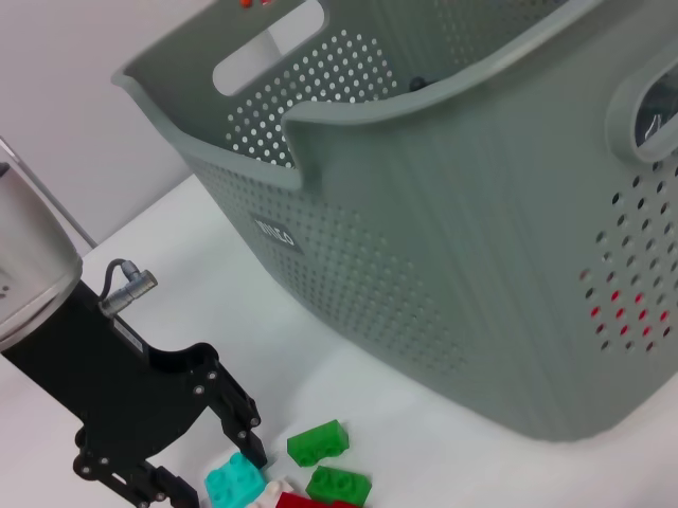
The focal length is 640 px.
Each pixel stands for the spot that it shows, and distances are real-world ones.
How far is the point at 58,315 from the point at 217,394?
0.306 feet

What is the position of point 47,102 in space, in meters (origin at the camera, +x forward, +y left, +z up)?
(0.696, 0.320, 0.167)

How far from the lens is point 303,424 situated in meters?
0.391

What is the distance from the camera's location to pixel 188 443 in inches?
16.75

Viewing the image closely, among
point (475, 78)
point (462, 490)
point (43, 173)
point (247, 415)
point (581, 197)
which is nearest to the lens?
point (475, 78)

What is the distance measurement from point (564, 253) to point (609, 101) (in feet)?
0.175

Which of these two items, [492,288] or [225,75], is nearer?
[492,288]

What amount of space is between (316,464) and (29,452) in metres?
0.269

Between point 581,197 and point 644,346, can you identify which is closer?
point 581,197

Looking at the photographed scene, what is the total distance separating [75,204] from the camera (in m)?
0.742

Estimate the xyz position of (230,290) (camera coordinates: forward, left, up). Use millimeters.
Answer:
(547, 98, -29)

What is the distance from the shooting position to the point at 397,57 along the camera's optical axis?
0.552m

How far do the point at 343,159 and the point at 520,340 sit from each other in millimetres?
98

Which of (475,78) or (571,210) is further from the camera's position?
(571,210)

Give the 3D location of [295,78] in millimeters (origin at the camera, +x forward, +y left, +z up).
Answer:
(525, 41, 146)

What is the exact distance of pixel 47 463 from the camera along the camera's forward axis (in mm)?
480

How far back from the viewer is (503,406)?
29.5cm

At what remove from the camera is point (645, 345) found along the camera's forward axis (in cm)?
27.9

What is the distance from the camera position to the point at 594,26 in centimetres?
18.7

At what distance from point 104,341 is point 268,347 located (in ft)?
0.600

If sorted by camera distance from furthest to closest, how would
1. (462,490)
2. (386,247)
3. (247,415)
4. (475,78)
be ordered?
(247,415)
(462,490)
(386,247)
(475,78)

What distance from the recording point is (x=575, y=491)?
287mm

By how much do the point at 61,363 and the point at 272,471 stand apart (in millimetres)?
145
